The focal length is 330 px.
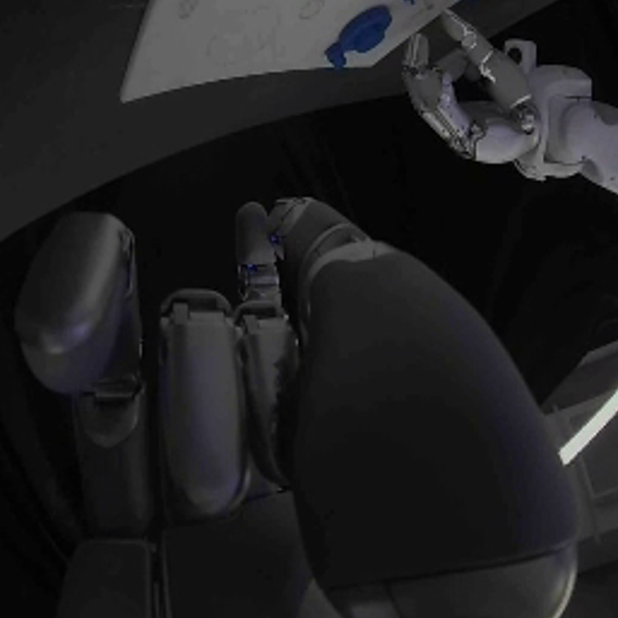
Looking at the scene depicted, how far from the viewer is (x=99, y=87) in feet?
0.585

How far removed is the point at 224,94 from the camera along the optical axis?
0.312 meters

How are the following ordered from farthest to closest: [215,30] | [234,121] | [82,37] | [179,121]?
[234,121] > [179,121] > [215,30] > [82,37]

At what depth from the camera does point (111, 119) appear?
0.725 feet

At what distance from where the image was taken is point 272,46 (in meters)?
0.257

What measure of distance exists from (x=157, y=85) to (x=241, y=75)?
10.7cm

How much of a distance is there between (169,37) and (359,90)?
1.601ft

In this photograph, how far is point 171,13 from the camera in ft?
0.500

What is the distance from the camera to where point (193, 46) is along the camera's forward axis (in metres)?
0.196

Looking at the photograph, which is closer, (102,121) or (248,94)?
(102,121)

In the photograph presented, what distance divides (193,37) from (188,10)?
0.090 ft

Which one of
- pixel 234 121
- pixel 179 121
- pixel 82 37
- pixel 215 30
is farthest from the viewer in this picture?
pixel 234 121

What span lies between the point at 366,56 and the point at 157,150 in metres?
0.305

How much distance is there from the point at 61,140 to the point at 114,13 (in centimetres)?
10.7

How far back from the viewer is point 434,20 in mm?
381

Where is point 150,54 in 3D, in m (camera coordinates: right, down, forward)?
(-0.107, -0.134, 0.174)

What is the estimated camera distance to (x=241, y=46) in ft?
0.759

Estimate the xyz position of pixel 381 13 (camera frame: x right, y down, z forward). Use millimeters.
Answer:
(72, -244, 273)

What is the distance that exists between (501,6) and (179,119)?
0.540 m

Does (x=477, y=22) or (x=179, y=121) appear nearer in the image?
(x=179, y=121)

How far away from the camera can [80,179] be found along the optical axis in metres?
0.265

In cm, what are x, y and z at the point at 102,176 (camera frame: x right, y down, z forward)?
(-22.1, -11.0, 29.4)
